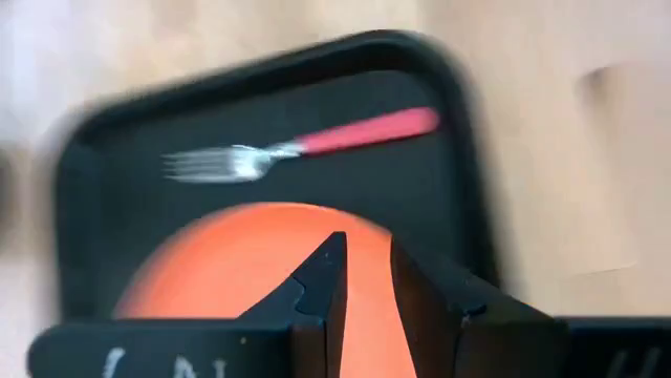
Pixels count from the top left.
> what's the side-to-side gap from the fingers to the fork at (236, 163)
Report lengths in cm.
left: 9.2 cm
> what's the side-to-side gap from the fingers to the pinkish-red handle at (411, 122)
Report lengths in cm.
right: 4.1 cm
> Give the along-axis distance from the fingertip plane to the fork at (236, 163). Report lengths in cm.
about 16.6 cm
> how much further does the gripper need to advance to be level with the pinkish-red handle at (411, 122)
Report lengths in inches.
about 5.8 in
